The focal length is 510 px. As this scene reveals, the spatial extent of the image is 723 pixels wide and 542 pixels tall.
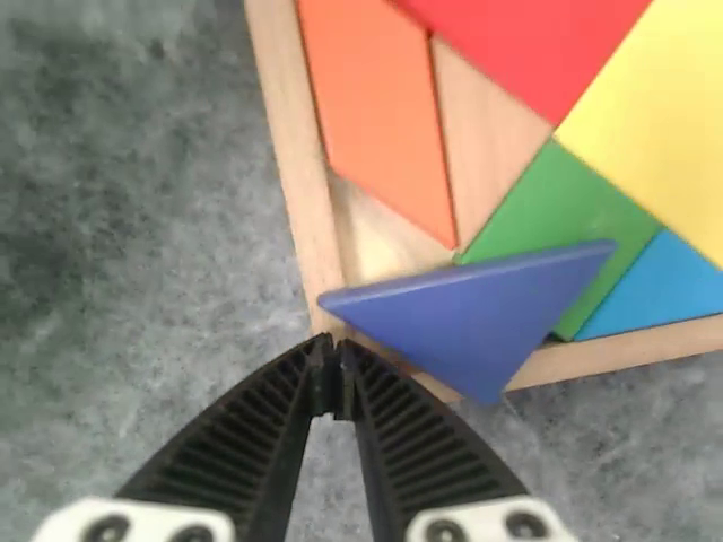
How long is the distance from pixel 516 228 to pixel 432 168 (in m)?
0.03

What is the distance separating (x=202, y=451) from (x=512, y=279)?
0.08 meters

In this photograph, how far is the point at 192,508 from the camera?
0.08 m

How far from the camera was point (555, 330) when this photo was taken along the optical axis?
13.1 cm

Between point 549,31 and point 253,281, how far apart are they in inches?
3.53

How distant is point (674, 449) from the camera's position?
0.482 ft

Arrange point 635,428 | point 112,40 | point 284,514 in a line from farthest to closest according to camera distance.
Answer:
point 635,428, point 112,40, point 284,514

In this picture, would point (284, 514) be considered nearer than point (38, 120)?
Yes

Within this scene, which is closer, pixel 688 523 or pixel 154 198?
pixel 154 198

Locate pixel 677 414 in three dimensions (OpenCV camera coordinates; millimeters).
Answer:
(90, 42, 144)

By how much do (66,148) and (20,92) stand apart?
0.02 meters

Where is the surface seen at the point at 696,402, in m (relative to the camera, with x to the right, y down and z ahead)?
(0.095, 0.039, 0.144)

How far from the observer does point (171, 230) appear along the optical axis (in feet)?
0.42

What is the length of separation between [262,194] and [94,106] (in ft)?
0.14

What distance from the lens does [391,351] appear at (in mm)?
130

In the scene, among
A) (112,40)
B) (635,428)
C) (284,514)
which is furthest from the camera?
(635,428)

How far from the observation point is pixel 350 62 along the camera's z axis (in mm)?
113

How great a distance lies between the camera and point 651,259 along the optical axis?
0.416ft

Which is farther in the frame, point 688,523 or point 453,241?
point 688,523

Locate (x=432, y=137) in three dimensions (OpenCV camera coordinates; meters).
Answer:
(0.018, -0.029, 0.118)

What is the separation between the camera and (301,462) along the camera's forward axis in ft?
0.36

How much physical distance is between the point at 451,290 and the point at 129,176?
0.270 feet

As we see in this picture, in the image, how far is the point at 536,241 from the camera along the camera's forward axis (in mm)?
124
